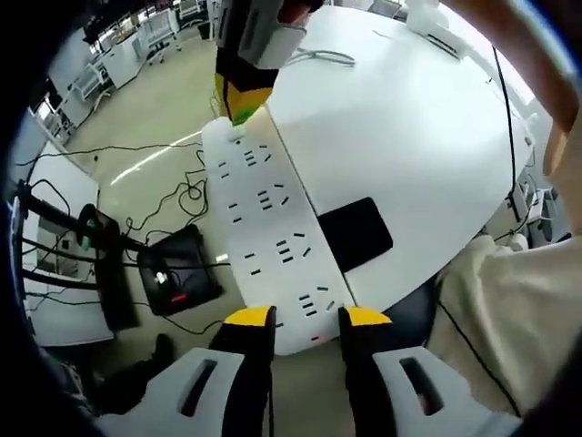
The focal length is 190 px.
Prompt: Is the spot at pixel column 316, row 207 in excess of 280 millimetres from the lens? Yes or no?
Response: No

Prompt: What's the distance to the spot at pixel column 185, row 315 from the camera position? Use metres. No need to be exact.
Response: About 0.73 metres from the camera.

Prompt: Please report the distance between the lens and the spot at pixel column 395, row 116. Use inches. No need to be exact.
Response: That's 8 inches.

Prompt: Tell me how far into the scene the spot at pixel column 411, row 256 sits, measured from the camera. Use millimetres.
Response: Maybe 155 millimetres.

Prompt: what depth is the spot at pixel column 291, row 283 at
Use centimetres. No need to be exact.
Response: It's about 13 centimetres away.

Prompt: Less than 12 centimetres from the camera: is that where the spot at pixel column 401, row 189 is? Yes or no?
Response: No

